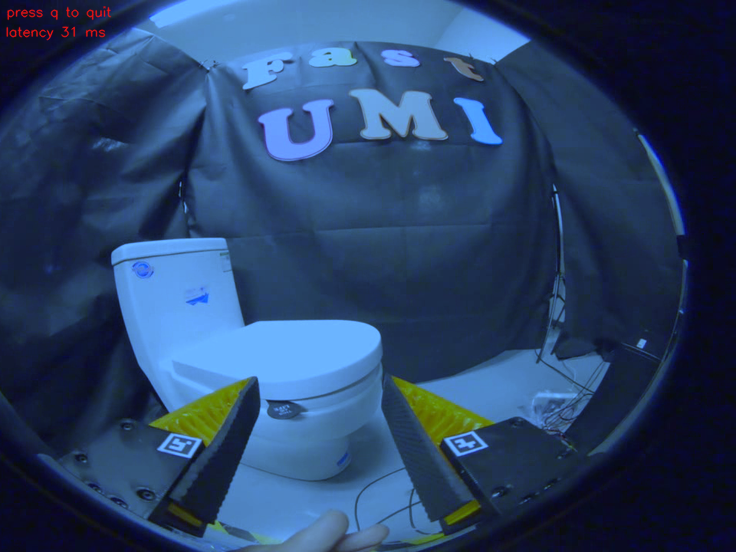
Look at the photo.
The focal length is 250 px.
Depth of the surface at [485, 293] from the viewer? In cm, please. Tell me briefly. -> Approximately 85.3 cm.
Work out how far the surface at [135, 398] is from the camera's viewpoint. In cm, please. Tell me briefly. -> The depth is 41.1 cm.
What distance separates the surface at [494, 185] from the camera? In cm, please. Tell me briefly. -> It's 78.6 cm away.
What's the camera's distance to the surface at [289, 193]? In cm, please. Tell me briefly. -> Close to 79.3 cm.
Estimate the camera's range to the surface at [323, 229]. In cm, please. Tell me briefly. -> Its depth is about 80.7 cm.
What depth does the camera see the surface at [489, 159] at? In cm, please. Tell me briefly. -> That's 76.9 cm.
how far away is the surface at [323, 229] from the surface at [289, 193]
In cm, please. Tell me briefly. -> approx 19.2 cm
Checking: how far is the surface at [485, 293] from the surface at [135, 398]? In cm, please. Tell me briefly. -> Close to 125.0 cm.
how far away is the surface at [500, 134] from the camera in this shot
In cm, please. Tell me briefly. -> The surface at [500, 134] sits about 74.7 cm away.
